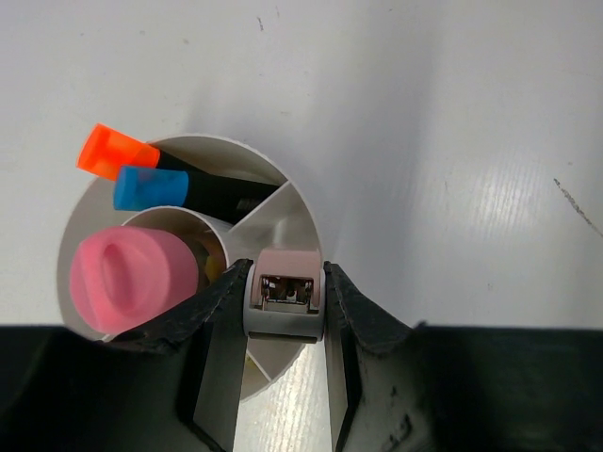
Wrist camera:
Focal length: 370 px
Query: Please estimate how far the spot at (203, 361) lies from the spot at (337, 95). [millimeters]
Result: Approx. 256mm.
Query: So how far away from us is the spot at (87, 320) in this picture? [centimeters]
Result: Approx. 14cm.
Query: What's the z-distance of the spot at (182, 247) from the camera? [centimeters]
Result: Approx. 16cm.
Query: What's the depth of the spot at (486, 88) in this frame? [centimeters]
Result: Approx. 28cm.
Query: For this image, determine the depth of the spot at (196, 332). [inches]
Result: Approx. 3in.
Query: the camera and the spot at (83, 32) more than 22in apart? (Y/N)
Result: N.
